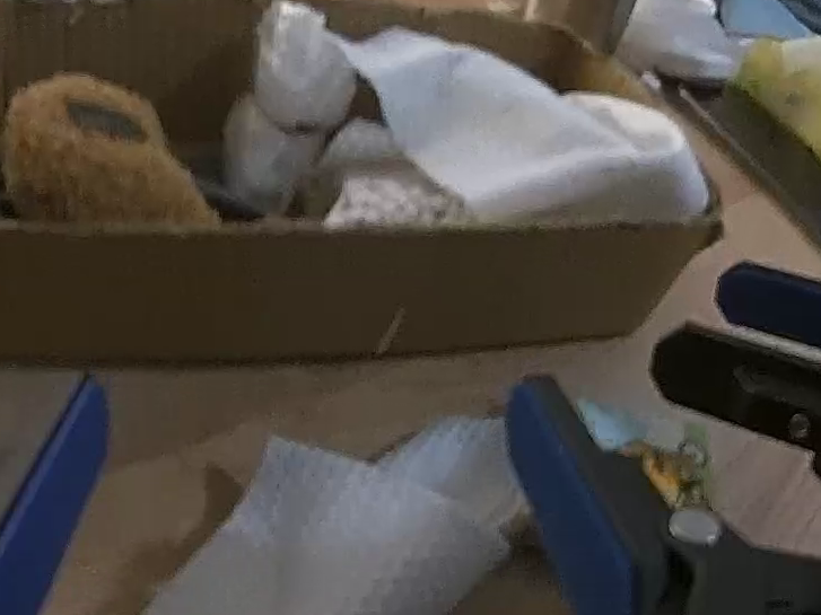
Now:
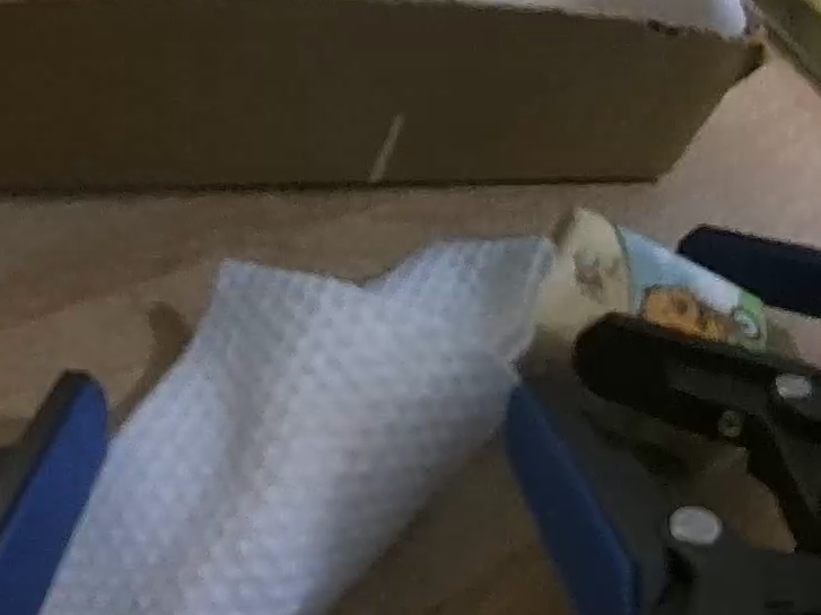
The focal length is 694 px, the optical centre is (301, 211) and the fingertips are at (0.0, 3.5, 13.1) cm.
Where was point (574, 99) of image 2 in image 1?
[551, 286]
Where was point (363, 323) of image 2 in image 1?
[381, 497]
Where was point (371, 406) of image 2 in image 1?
[384, 562]
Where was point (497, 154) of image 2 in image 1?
[485, 329]
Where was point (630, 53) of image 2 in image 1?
[601, 249]
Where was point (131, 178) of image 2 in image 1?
[173, 354]
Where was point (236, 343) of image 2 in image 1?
[279, 507]
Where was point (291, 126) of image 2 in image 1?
[311, 319]
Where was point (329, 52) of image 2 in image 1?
[342, 271]
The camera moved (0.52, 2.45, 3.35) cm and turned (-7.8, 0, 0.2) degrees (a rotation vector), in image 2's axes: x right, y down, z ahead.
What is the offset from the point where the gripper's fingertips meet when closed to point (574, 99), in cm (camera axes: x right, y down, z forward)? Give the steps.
Same point in image 1: (551, 286)
Lens distortion: too large to triangulate
Depth ≈ 17.2 cm
Right of the camera ≈ 7.2 cm
Down from the camera ≈ -2.9 cm
From the fingertips = (right, down, depth) - fingertips = (7.2, -2.9, 17.2) - (0.0, 3.5, 13.1) = (7.2, -6.4, 4.1) cm
Between the fingers? no
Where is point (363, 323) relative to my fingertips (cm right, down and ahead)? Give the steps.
Same point in image 1: (381, 497)
Lens distortion: too large to triangulate
Depth ≈ 12.7 cm
Right of the camera = (x - centre x) · depth / focal length = (363 - 301) · 12.7 / 694 = 1.1 cm
Down from the camera = (y - centre y) · depth / focal length = (323 - 211) · 12.7 / 694 = 2.0 cm
From the fingertips = (right, down, depth) - fingertips = (1.1, 2.0, 12.7) - (0.0, 3.5, 13.1) = (1.1, -1.5, -0.4) cm
Between the fingers? maybe
